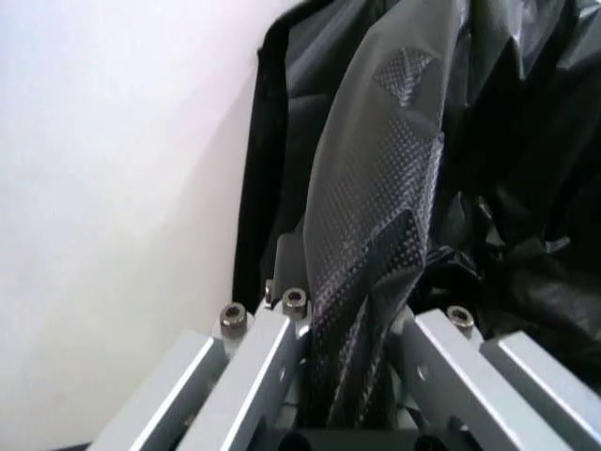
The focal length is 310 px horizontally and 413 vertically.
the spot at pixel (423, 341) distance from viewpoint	8.0 centimetres.
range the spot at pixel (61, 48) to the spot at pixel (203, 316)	24.1 centimetres.
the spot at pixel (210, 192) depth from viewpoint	31.4 centimetres.
